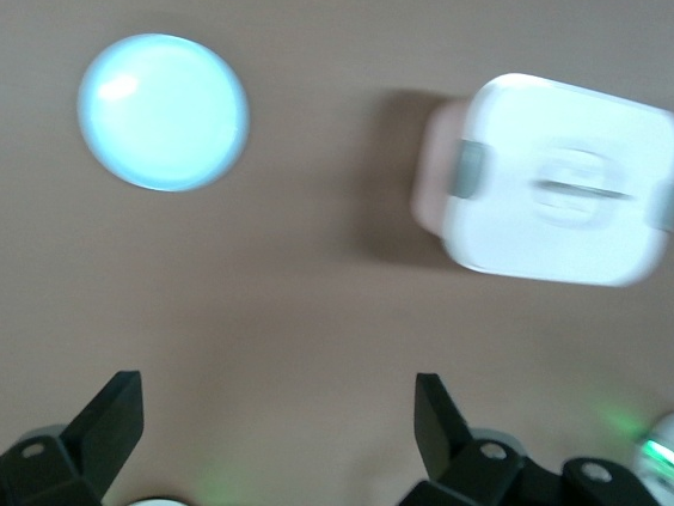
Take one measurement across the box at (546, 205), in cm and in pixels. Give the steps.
True span: about 23.8 cm
Edge pixels: (534, 277), (568, 85)
Span in pixels = sqrt((568 - 534)^2 + (277 - 85)^2) = 195 px
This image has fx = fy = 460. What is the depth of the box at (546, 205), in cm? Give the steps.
Depth = focal length * true span / span in pixels = 460 * 23.8 / 195 = 56.1 cm
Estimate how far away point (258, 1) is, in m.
0.58
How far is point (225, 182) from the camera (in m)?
0.62
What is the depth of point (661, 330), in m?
0.90
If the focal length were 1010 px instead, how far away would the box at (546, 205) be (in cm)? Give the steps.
Depth = focal length * true span / span in pixels = 1010 * 23.8 / 195 = 123.3 cm
